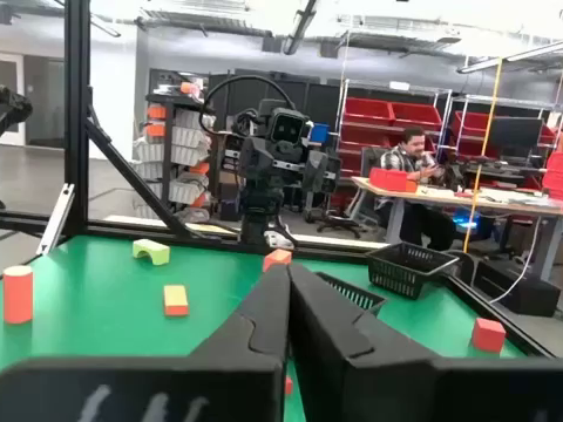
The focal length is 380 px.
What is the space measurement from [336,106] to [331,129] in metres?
0.283

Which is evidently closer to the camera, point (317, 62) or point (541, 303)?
point (541, 303)

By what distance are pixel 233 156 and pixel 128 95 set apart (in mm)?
4730

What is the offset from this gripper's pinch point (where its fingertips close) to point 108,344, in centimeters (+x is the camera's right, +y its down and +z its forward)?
(-19.2, 12.8, 29.1)

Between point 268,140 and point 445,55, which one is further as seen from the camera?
point 445,55

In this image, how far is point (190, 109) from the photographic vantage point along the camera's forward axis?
276.7cm

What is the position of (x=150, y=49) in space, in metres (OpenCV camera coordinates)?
(-1.691, -2.078, 4.738)

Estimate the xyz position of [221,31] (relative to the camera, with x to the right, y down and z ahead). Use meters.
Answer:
(-0.780, -2.298, 4.777)

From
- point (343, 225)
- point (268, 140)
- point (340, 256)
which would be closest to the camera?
point (268, 140)

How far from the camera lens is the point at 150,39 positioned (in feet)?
15.480

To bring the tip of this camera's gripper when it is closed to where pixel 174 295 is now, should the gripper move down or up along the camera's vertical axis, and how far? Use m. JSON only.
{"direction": "down", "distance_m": 0.097}

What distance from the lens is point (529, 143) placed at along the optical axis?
3.788 metres

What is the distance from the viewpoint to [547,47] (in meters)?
4.600

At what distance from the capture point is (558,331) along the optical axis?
2603 millimetres

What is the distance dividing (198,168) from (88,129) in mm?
2449

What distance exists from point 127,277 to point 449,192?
263.5cm

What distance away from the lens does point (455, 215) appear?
10.944ft

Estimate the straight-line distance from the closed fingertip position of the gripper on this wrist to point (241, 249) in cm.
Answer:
65.7

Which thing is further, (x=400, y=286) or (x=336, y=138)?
(x=336, y=138)

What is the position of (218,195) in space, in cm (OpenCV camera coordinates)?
(-57.2, -14.2, 337.7)

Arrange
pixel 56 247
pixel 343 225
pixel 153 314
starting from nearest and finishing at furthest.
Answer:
1. pixel 153 314
2. pixel 56 247
3. pixel 343 225

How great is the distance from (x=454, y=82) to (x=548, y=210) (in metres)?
3.036

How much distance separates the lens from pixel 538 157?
3.787 meters

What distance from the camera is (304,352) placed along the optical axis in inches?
3.27

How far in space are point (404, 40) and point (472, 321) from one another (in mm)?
4981

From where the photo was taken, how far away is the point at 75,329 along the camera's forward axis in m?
0.415

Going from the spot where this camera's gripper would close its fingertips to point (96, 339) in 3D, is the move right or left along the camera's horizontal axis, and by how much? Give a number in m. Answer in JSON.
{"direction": "left", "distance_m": 0.207}
